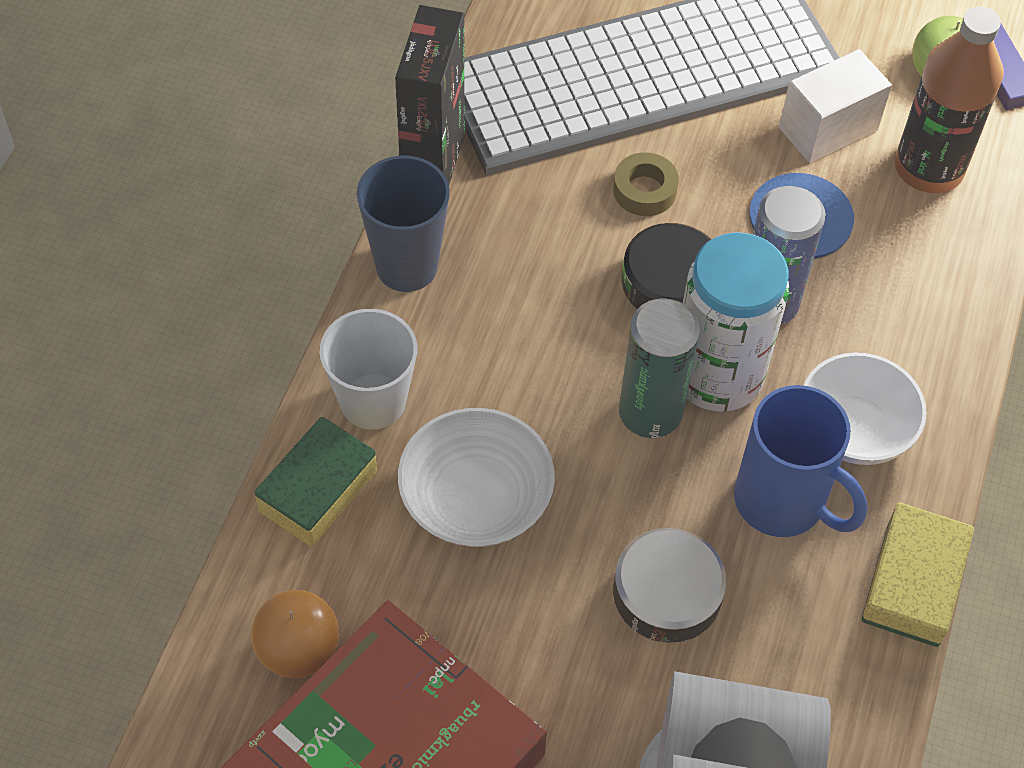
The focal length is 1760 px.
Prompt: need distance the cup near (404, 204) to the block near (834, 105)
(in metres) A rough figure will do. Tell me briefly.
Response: About 0.4 meters apart.

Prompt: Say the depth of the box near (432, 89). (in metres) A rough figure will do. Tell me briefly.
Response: Depth: 1.4 meters.

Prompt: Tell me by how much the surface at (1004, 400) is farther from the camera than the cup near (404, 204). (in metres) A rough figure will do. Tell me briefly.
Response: 1.0 meters farther.

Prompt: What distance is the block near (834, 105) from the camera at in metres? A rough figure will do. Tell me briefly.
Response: Looks like 1.6 meters.

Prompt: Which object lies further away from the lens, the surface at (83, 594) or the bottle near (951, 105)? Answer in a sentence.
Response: It would be the surface at (83, 594).

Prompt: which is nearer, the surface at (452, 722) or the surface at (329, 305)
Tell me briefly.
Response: Going with the surface at (452, 722).

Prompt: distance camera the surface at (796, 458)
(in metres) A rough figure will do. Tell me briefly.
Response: About 1.4 meters.

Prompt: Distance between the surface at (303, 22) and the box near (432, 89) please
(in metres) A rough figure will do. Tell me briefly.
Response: approx 1.5 meters

